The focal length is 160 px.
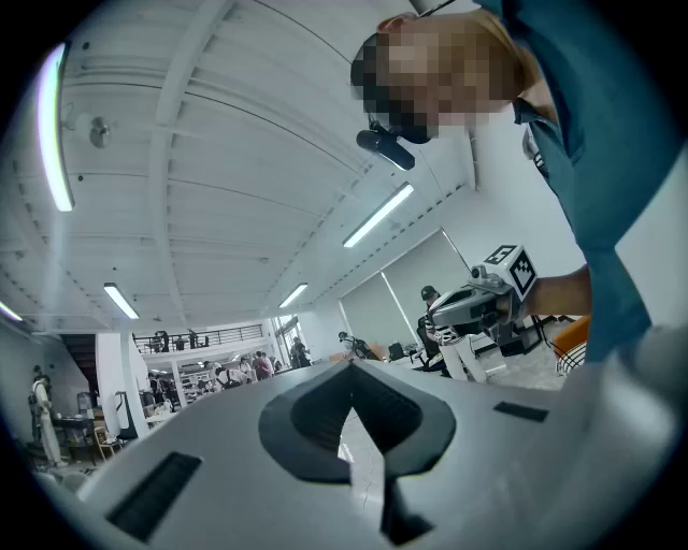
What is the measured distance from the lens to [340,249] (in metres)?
3.086

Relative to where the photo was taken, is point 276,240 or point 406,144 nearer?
point 406,144

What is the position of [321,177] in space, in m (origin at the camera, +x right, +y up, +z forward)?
(-0.257, 1.045, 1.549)

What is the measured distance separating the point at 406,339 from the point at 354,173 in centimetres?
355.8

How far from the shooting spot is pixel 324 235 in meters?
2.481

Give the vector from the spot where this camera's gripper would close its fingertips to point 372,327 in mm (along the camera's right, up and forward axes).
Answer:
(694, -1316, 4063)

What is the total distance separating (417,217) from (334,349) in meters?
4.440

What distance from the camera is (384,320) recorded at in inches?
155.57

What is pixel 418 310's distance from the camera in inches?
133.56

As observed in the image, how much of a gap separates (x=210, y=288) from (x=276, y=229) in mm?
1793

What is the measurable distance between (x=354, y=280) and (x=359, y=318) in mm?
1079

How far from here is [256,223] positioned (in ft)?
5.688

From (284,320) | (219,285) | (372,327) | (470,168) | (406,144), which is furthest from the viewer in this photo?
(284,320)

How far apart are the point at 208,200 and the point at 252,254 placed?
3.482 feet

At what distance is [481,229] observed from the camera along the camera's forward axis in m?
2.428

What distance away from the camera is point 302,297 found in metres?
4.703

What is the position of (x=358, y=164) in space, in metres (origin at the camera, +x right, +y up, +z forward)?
(0.134, 1.212, 1.552)

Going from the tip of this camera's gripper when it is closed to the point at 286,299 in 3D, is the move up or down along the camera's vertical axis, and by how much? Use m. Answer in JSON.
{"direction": "down", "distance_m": 0.439}

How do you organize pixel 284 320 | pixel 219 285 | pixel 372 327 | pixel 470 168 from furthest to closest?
pixel 284 320 > pixel 372 327 > pixel 219 285 > pixel 470 168

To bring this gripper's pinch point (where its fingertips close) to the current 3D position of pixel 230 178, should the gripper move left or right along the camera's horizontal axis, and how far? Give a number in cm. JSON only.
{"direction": "left", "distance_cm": 103.9}

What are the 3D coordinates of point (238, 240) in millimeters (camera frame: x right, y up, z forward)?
(-1377, 460, 1813)

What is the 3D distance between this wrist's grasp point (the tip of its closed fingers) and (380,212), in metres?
1.932

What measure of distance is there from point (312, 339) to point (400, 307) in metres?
3.637

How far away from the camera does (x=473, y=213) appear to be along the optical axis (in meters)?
2.483

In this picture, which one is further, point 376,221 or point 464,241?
point 464,241

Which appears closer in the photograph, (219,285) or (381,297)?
(219,285)

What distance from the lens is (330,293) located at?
503.8 cm
